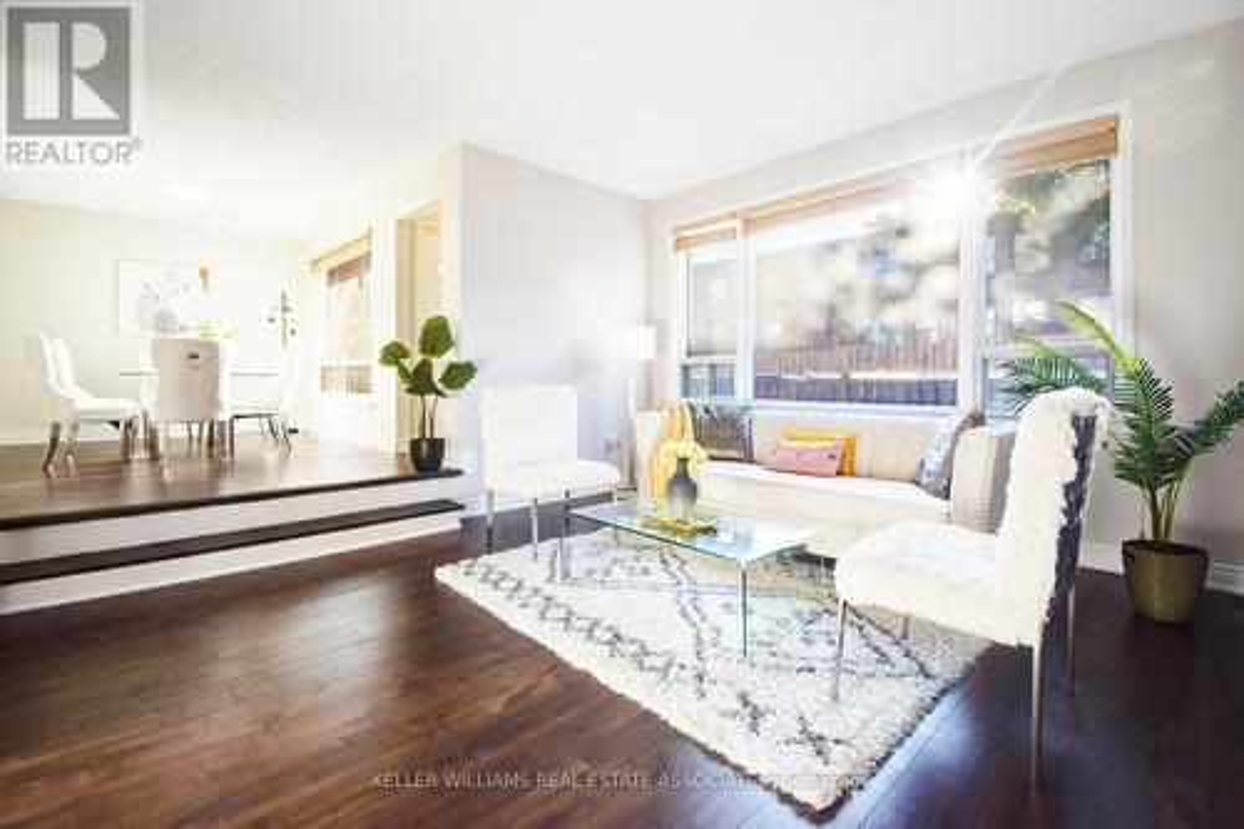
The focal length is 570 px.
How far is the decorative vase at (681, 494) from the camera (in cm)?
251.0
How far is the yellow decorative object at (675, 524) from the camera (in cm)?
248.6
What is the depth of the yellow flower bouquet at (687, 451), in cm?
250.0
